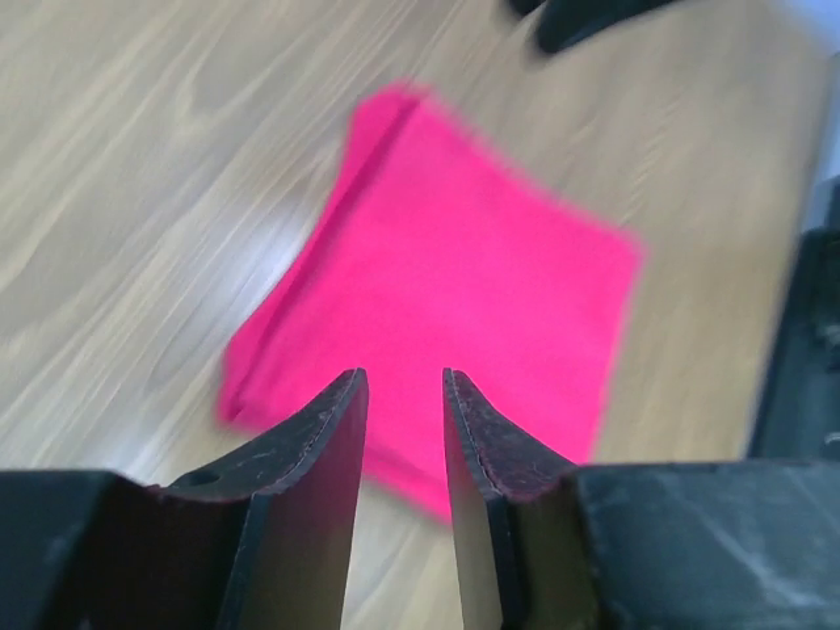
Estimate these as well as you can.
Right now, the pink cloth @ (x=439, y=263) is 19.3 centimetres from the gripper tips.
